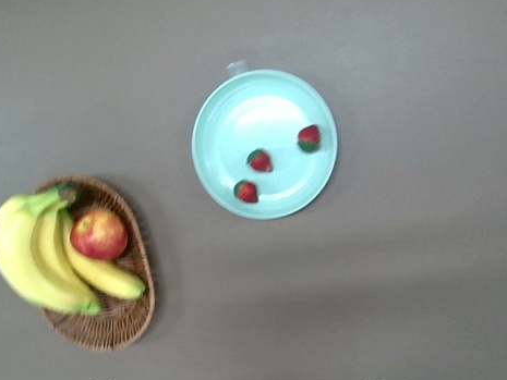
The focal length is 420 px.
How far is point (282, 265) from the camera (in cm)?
62.4
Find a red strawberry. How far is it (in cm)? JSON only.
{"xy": [257, 160], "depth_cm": 57.5}
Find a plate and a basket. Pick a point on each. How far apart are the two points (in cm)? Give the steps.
Plate: at (260, 109), depth ~ 57.7 cm
Basket: at (122, 321), depth ~ 66.9 cm
Difference in the image plane ~ 38.0 cm
Depth difference = 66.9 - 57.7 = 9.2 cm
Distance = sqrt(difference in the image plane**2 + depth difference**2) = sqrt(38.0**2 + 9.2**2) = 39.1 cm
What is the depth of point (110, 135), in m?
0.623
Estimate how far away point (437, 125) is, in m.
0.551
